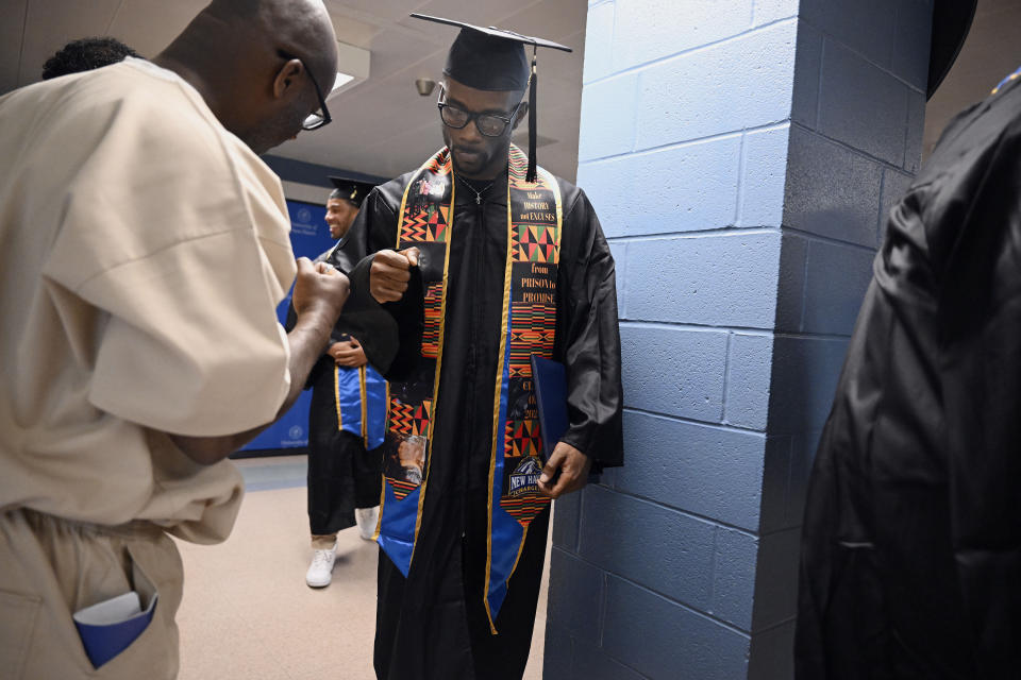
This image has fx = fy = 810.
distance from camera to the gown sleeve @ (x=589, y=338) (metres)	1.54
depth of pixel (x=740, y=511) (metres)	1.36
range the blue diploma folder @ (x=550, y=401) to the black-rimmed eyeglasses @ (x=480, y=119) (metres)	0.57
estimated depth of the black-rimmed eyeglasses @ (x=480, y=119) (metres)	1.59
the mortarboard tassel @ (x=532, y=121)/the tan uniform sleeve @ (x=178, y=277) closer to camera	tan uniform sleeve
